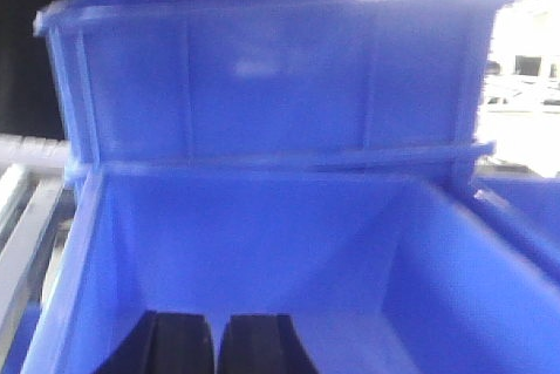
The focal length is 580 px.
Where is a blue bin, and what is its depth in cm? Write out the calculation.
Position in the image: (288, 69)
Edge pixels: (57, 79), (484, 63)
Span in the image = √((484 − 57)² + (79 − 63)²) = 427 px
Physical span ≈ 42.6 cm
Distance from the camera = focal length × physical span / span in the image = 580 × 42.6 / 427 = 57.9 cm
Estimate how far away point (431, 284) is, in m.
0.548
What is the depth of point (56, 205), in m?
0.828
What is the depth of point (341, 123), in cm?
60.0
